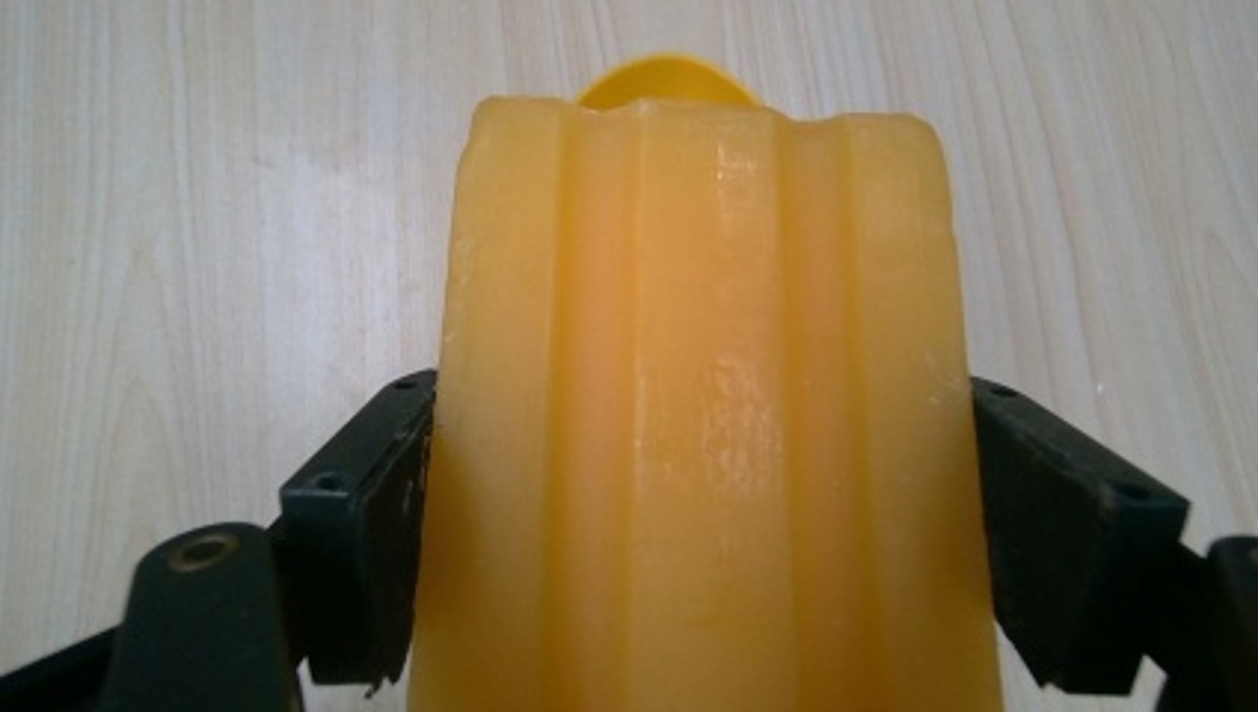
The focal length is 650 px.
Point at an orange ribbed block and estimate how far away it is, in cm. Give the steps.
Pixel: (704, 523)
Edge pixels: (437, 404), (968, 404)
Span in the image = 968 - 437 = 531 px
True span: about 6.6 cm
Distance = focal length * true span / span in the image = 650 * 6.6 / 531 = 8.1 cm
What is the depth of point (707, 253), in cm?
8.1
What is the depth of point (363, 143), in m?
0.210
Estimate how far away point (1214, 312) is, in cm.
21.7
